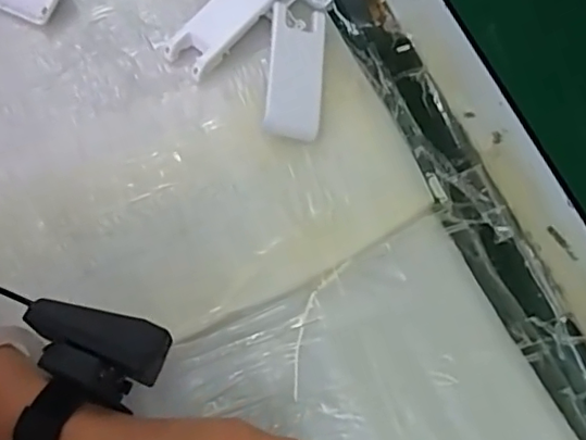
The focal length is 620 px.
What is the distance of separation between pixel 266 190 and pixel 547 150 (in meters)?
0.204

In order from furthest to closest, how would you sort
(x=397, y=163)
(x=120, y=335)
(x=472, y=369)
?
(x=397, y=163), (x=472, y=369), (x=120, y=335)

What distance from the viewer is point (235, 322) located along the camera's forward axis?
0.391 meters

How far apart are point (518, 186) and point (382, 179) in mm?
96

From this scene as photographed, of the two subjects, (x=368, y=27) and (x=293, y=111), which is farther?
(x=368, y=27)

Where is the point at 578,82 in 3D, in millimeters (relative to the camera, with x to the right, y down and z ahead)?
(212, -102, 475)

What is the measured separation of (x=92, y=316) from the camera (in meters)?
0.311

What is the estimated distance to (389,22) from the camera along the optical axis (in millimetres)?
478

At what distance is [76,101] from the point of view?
0.441 meters

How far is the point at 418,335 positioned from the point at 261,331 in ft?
0.328

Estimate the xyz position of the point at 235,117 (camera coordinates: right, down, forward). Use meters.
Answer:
(-0.041, -0.071, 0.433)

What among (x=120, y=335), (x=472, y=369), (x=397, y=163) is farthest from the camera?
(x=397, y=163)

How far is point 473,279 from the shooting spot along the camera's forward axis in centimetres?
41.0

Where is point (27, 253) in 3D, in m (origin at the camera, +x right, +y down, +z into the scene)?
(-0.172, 0.022, 0.391)

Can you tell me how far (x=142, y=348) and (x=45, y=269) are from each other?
12.2 cm

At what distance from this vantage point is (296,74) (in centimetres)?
43.4

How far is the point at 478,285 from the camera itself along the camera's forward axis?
40.9 centimetres

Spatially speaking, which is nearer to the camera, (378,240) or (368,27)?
(378,240)

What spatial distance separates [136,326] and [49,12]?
0.274 meters

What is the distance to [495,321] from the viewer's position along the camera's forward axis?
0.401m

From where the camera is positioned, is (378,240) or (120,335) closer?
(120,335)

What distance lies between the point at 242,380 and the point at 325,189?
0.451 feet

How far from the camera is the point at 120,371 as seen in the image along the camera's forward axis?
300mm
